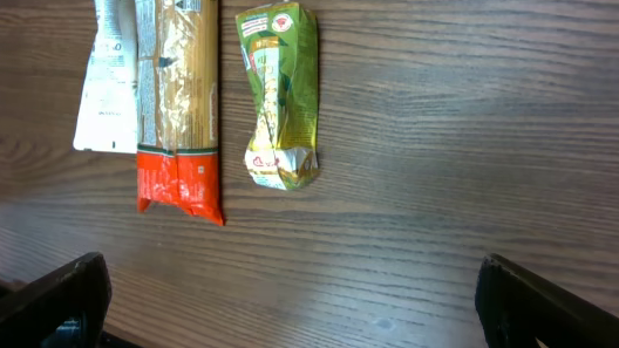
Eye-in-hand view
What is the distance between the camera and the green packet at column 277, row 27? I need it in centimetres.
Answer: 27.3
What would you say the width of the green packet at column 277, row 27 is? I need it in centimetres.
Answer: 5.2
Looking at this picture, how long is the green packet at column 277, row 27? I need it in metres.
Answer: 0.138
